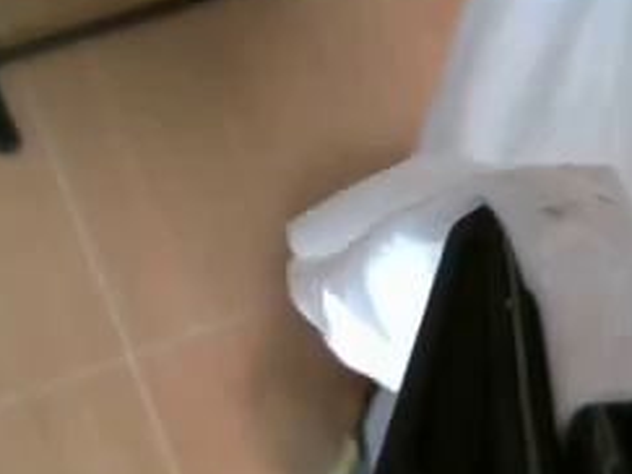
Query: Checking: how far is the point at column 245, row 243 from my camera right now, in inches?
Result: I'd say 50.7in.
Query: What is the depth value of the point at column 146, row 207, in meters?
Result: Approximately 1.301m.
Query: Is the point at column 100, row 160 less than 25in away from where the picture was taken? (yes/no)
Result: no
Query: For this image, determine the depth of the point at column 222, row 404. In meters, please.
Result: 1.273m or so.
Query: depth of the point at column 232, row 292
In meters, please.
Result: Estimated at 1.285m.
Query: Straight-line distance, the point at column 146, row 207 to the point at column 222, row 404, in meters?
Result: 0.308m or so.
